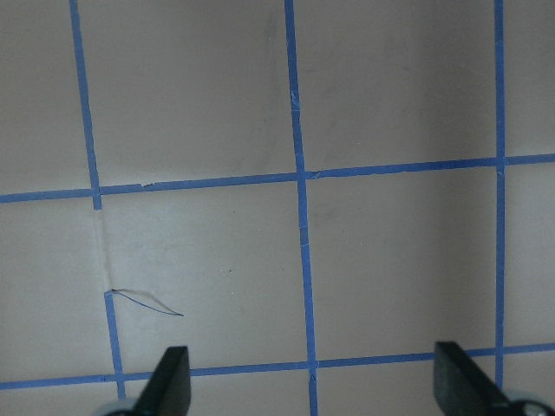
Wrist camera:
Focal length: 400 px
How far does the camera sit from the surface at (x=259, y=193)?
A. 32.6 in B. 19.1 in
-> B
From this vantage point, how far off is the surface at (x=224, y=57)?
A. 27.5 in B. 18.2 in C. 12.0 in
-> B
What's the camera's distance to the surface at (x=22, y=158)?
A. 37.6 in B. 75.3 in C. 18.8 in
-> C
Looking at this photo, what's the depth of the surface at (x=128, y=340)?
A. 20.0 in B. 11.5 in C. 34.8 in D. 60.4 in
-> A
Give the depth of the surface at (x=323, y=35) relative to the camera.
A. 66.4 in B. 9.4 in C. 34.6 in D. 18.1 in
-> D
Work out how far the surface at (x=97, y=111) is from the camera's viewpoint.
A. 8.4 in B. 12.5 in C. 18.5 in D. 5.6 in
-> C
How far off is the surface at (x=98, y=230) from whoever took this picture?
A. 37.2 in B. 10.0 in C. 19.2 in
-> C
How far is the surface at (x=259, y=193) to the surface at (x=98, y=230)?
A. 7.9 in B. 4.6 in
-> A
